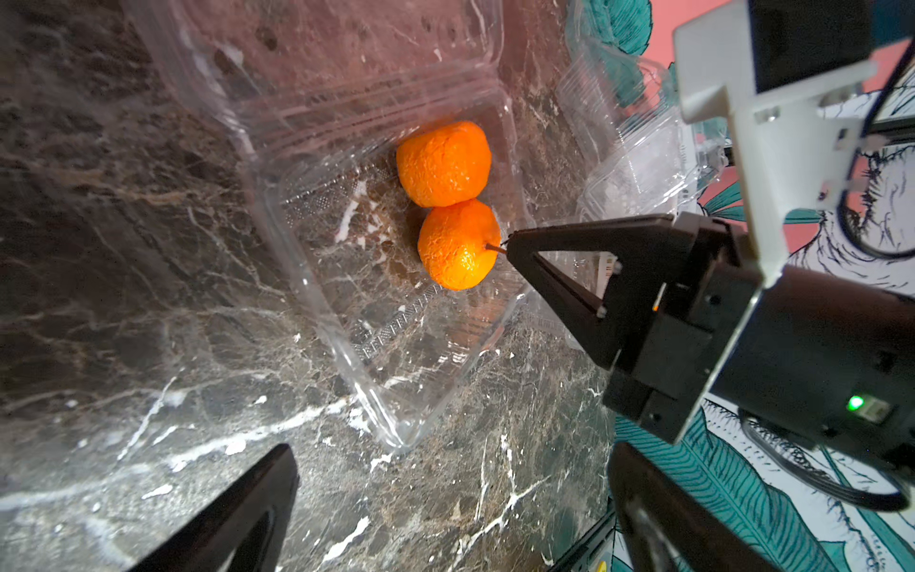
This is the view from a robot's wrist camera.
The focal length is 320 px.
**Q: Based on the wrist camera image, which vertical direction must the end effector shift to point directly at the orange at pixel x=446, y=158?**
up

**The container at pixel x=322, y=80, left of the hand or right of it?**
left

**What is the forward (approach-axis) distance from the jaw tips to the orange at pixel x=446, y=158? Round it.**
12 centimetres

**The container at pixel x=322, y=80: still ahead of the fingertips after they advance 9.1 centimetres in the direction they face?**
yep

